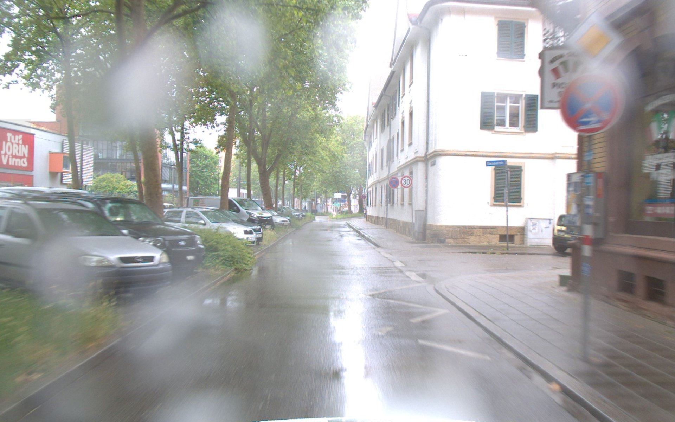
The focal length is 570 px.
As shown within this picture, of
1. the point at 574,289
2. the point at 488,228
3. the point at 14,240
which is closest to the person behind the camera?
the point at 14,240

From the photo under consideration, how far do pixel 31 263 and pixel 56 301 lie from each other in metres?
2.25

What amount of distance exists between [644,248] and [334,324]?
4.48 meters

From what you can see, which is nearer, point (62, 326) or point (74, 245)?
point (62, 326)

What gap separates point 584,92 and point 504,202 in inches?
770

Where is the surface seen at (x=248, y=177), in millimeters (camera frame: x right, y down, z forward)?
(-5908, -1797, 35494)

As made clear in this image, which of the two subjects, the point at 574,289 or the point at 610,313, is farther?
the point at 574,289

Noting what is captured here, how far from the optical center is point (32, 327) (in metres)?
5.48

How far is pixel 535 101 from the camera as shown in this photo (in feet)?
19.3

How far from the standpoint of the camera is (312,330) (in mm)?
7127

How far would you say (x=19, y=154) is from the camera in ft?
160

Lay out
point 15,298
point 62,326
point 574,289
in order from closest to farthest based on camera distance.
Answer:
point 62,326 → point 15,298 → point 574,289

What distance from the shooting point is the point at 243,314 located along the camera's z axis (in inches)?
322

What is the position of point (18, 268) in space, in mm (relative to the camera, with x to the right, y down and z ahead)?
(-4831, 865, 8446)

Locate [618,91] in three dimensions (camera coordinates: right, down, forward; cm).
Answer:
(269, -108, 555)

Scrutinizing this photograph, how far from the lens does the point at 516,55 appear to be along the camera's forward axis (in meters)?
5.89

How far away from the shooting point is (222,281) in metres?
11.9

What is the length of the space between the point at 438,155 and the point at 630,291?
16.2 metres

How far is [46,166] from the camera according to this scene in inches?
2108

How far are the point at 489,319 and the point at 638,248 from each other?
239 cm

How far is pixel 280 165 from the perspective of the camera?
175ft

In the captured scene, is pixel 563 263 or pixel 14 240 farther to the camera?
pixel 14 240

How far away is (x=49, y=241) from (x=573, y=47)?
7017 millimetres
